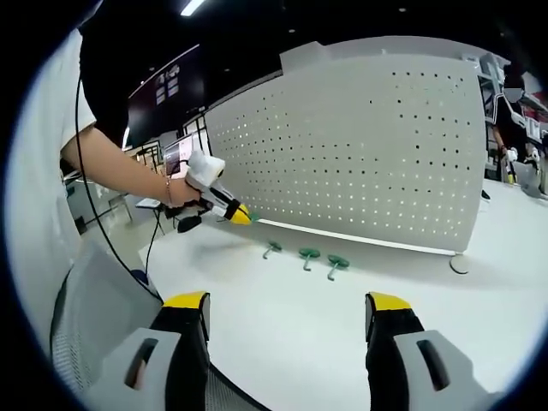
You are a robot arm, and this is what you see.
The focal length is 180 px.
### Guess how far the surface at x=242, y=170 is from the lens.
0.502 meters

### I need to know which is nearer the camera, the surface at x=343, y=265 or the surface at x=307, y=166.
the surface at x=343, y=265

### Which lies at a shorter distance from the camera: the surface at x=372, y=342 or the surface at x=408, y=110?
the surface at x=372, y=342

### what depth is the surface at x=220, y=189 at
0.418 meters

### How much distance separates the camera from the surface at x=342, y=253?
0.346 meters

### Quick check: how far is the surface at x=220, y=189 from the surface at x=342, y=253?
0.315 meters

